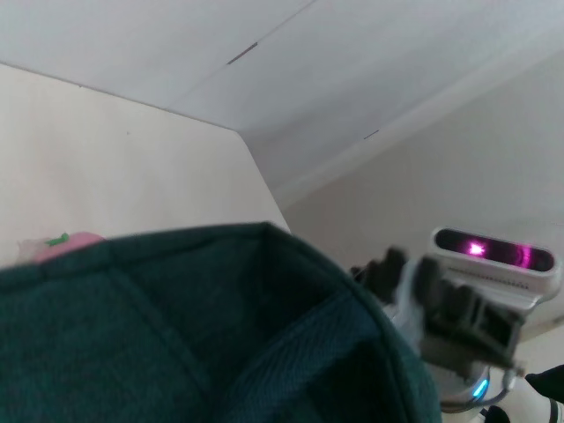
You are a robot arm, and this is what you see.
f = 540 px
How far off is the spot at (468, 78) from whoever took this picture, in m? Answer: approximately 1.18 metres
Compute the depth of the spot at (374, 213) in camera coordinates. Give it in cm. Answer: approximately 153 centimetres
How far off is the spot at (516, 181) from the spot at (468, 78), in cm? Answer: approximately 39 centimetres
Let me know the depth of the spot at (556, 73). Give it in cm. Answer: approximately 137 centimetres
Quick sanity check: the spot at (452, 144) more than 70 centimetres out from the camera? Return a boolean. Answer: true
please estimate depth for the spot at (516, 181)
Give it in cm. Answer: approximately 143 centimetres
